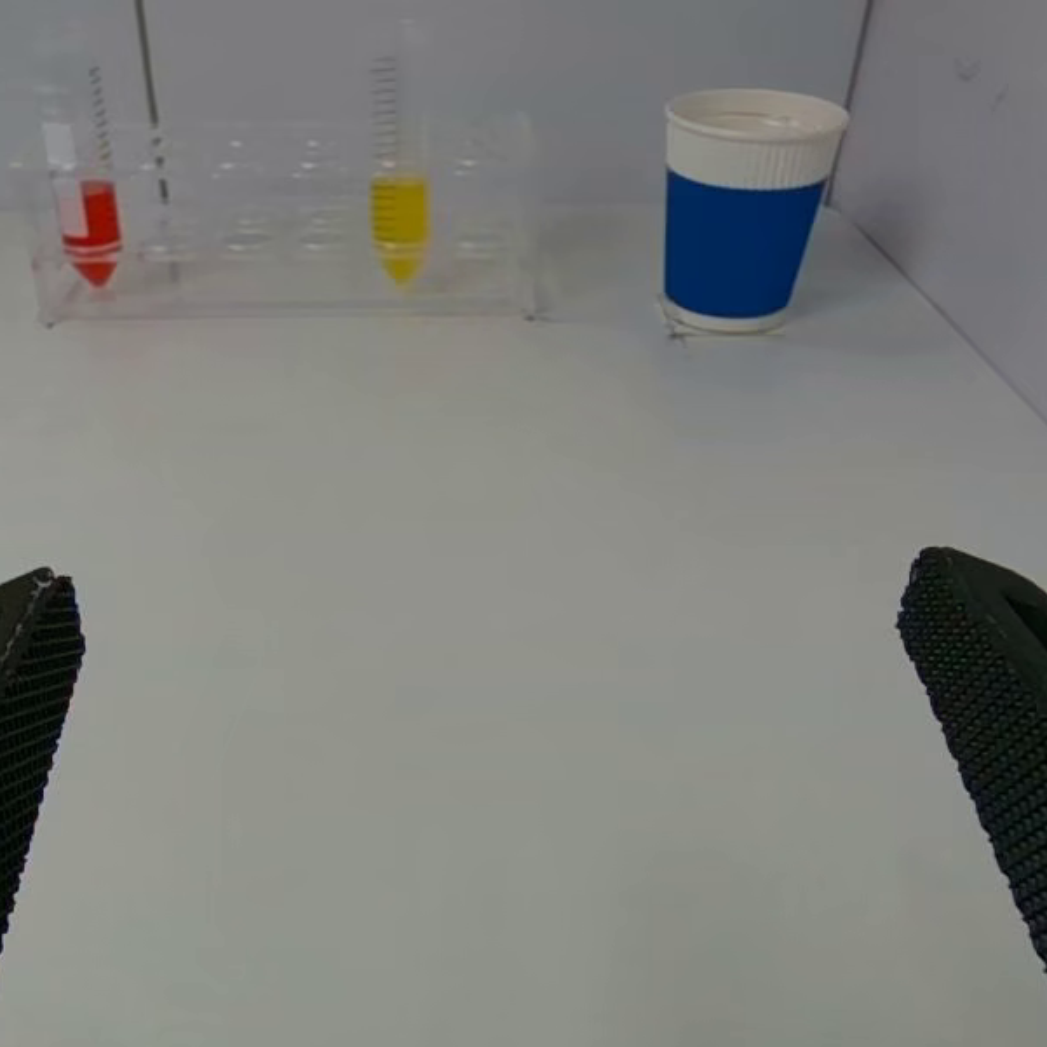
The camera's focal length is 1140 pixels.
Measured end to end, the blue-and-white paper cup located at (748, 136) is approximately 4.3 in.
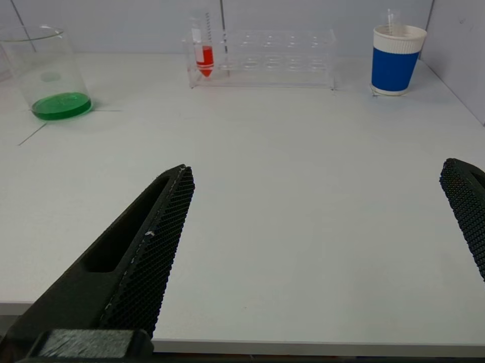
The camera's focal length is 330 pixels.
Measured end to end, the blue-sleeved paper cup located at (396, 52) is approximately 3.5 in.
